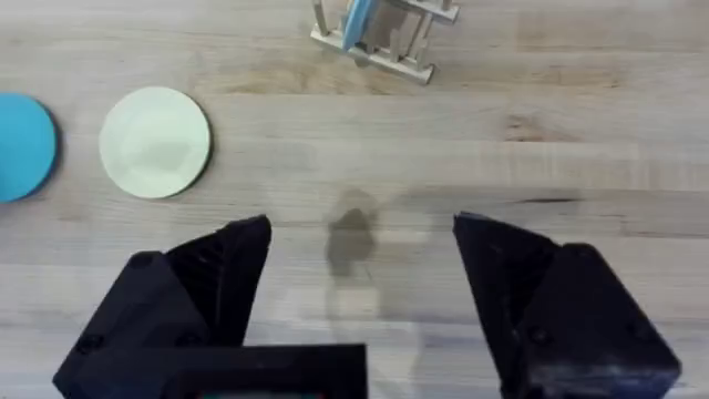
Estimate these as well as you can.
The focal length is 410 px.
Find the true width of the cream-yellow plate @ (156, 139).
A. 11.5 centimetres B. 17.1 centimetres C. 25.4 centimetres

A

